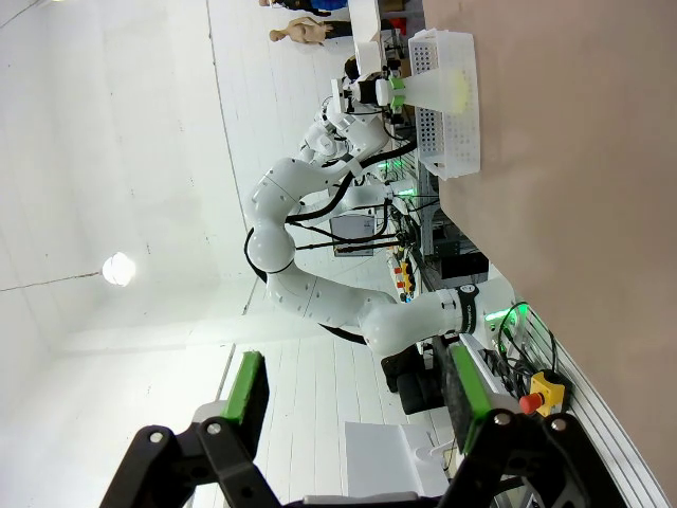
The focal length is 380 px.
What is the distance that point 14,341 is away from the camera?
8.924ft

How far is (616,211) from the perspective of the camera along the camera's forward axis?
32.5cm

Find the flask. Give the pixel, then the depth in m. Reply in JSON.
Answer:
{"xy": [437, 84], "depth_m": 0.642}

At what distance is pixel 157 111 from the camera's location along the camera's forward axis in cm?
362.7

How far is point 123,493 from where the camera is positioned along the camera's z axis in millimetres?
70

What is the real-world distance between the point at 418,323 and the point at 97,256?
4.564m

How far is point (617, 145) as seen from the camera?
30.2cm

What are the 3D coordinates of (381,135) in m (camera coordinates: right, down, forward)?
(0.097, -0.295, 0.883)

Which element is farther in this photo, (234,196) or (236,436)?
(234,196)

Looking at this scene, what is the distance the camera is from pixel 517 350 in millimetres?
861

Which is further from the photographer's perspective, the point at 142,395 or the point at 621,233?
the point at 142,395

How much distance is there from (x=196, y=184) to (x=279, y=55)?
169.3 cm

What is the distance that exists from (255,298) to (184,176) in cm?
159.3

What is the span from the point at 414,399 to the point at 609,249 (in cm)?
245.8

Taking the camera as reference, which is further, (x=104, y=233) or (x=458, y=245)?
(x=104, y=233)

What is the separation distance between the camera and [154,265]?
4309 millimetres

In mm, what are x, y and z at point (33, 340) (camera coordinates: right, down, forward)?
(-3207, 848, 2998)

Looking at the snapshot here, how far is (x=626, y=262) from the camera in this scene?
31.6 centimetres
